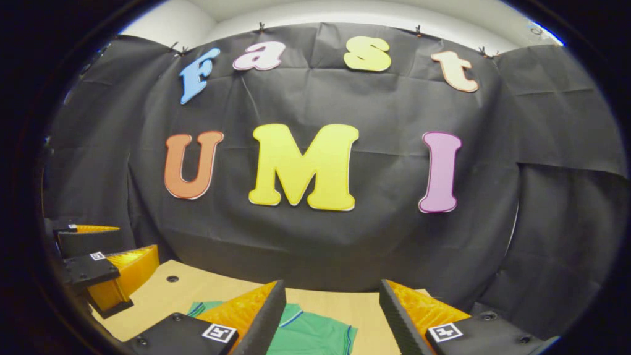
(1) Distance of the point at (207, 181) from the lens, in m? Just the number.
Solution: 0.679
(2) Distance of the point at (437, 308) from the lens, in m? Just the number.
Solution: 0.072
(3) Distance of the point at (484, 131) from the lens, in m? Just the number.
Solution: 0.548
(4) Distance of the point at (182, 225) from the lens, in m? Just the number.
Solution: 0.657
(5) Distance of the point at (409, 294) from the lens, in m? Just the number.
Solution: 0.096
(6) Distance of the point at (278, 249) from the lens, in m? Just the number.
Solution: 0.629
